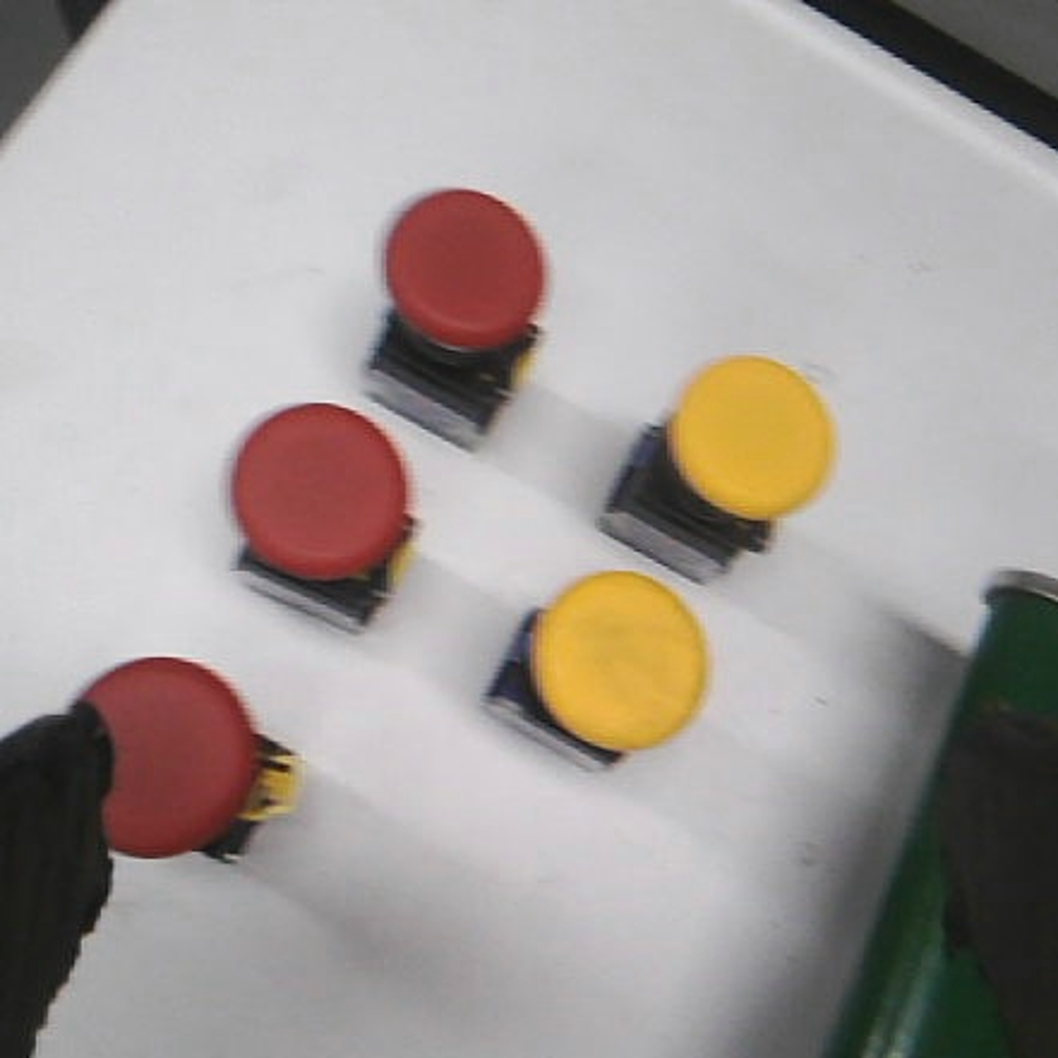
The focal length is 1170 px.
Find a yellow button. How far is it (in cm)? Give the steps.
Location: (620, 648)
Opposite edges: (557, 599), (682, 724)
Size in pixels = √((682 − 557)² + (724 − 599)²) = 177 px
Real size ≈ 3.7 cm
Depth = focal length × real size ÷ size in pixels = 1170 × 3.7 ÷ 177 = 24.5 cm
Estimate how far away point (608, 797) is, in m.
0.314
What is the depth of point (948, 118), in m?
0.389
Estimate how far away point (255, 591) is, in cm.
31.3
